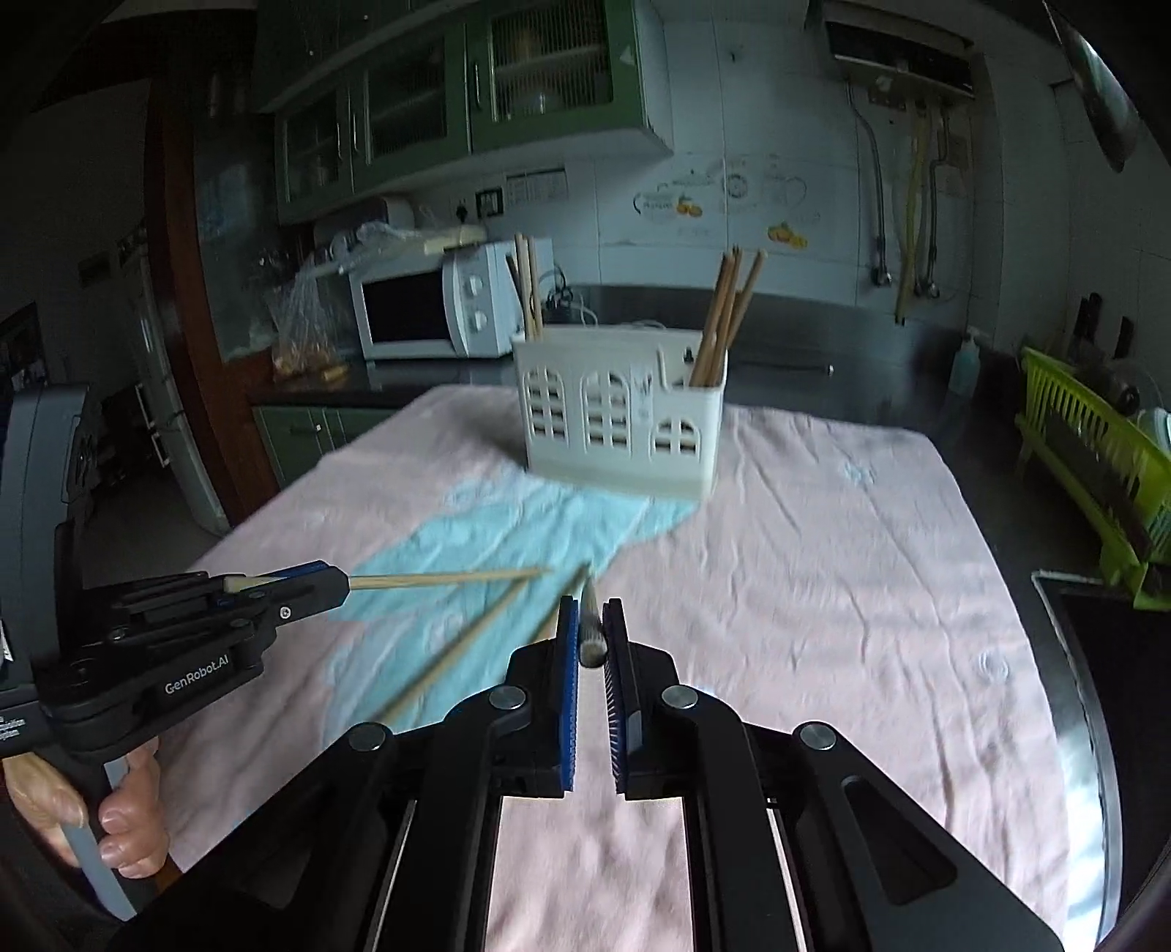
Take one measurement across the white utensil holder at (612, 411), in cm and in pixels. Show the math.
Actual size ≈ 15.6 cm
Edge pixels: (608, 488), (622, 327)
Size in the image = √((622 - 608)² + (488 - 327)²) = 162 px
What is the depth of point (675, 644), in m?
0.275
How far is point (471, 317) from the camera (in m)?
0.863
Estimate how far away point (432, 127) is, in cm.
69.6
